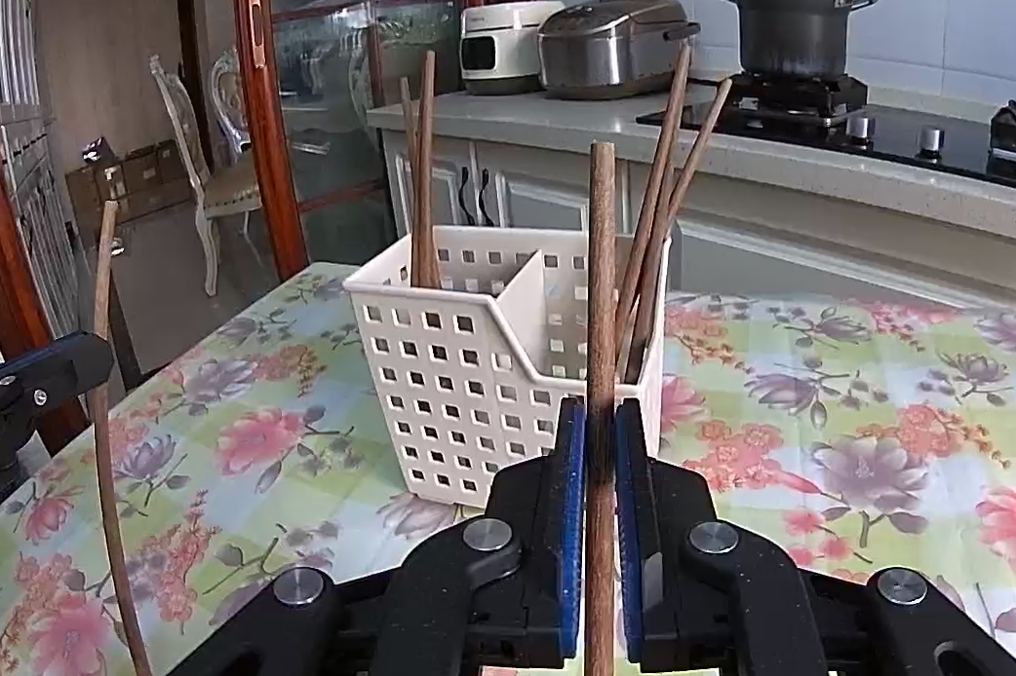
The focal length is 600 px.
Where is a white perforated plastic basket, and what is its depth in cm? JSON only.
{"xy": [477, 360], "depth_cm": 27.8}
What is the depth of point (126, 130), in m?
4.25
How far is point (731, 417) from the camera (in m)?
0.41
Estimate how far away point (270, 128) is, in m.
1.28
